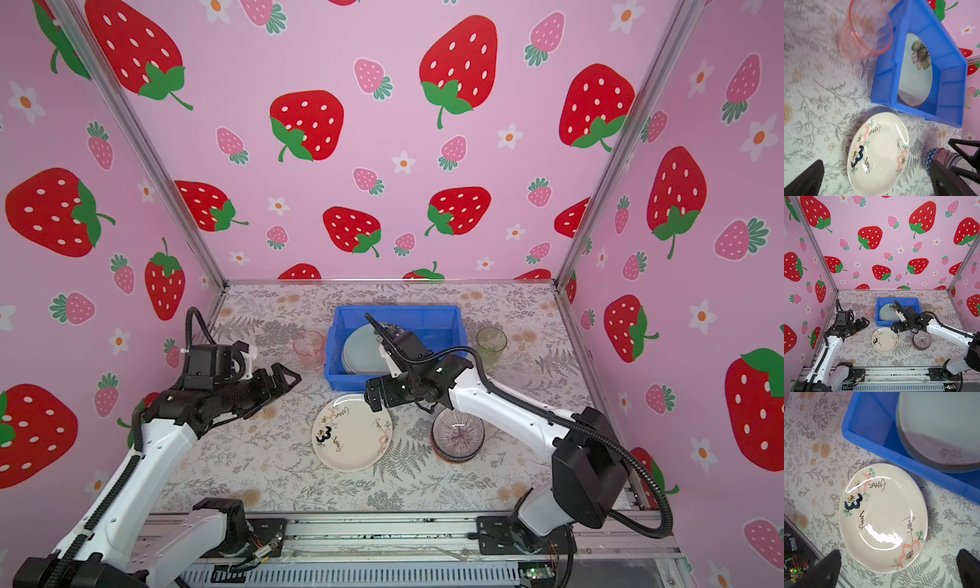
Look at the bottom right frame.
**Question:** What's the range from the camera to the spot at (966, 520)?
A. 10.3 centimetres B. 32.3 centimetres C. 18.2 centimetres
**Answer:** C.

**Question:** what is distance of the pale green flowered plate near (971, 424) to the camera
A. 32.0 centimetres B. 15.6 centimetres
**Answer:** B.

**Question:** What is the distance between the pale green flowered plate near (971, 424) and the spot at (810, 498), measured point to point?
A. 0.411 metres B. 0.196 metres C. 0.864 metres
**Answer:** A.

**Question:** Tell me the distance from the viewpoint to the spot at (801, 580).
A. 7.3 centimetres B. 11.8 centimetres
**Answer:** A.

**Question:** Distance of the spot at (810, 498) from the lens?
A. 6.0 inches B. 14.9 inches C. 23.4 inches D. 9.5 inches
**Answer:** B.

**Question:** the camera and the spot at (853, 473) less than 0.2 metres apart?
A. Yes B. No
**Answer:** B.

